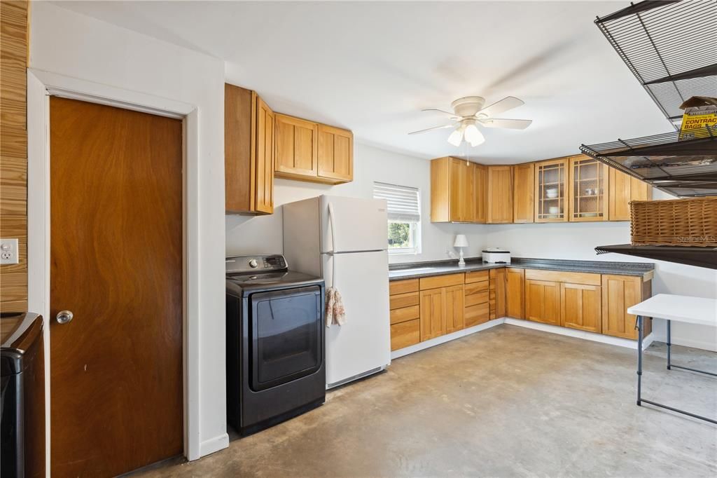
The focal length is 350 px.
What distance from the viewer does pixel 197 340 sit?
213 centimetres

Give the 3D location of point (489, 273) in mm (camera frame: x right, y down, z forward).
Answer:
(1880, 496, 4941)

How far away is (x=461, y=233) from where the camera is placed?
5.56 metres

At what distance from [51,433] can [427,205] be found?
173 inches

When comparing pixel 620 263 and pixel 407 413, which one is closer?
pixel 407 413

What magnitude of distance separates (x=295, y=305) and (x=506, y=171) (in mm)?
4229

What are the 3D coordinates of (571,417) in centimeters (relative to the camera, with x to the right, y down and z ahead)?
(155, 130, 252)

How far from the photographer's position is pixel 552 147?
430 cm

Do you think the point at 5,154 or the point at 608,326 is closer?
the point at 5,154

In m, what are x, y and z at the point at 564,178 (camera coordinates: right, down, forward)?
(2.88, -0.85, 4.82)

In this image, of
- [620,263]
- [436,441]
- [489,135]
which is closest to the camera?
[436,441]

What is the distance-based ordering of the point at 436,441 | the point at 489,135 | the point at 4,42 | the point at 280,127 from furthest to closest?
the point at 489,135 > the point at 280,127 > the point at 436,441 > the point at 4,42

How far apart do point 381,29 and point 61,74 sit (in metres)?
1.64

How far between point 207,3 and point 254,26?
254 millimetres

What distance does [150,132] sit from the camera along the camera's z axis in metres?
2.05

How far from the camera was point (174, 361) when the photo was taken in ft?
6.97

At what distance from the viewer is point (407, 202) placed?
4.80 m

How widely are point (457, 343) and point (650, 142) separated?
373 cm

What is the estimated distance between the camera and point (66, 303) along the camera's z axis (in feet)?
5.93

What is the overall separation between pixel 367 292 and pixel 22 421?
2479mm

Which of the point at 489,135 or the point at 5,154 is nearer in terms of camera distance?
the point at 5,154

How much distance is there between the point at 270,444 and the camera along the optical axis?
226 cm

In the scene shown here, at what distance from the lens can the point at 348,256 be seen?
3055 mm
